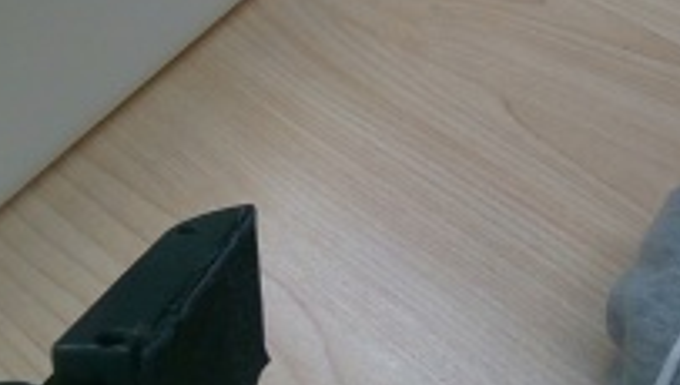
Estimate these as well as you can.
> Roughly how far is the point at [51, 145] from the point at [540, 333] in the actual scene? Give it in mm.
182 mm
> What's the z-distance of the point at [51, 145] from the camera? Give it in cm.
27.2 cm
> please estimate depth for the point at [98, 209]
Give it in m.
0.264 m
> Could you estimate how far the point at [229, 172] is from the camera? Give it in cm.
26.0 cm
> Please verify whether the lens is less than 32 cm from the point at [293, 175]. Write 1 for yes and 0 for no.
1
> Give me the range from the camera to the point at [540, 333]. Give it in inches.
7.9 in
